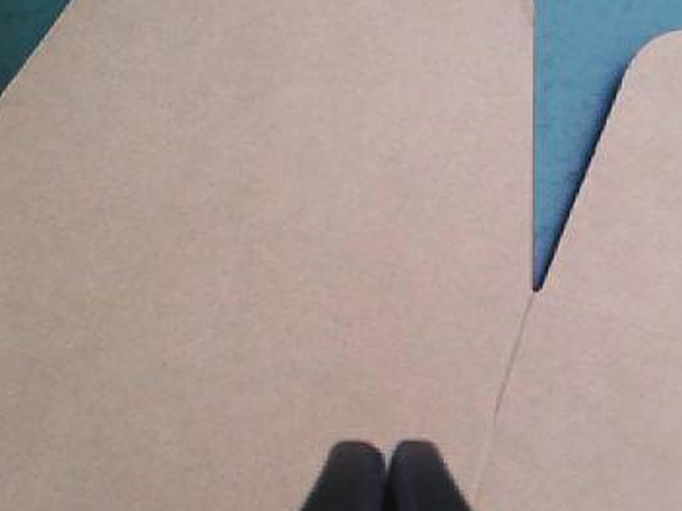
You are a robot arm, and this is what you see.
The estimated depth of the point at 279,235 from the camera is 30.8 cm.
The estimated depth of the point at 97,153 from the camera is 31.0 cm.
The estimated depth of the point at 88,233 from the camera is 30.8 cm.
The estimated depth of the point at 504,264 from the camera is 30.6 cm.
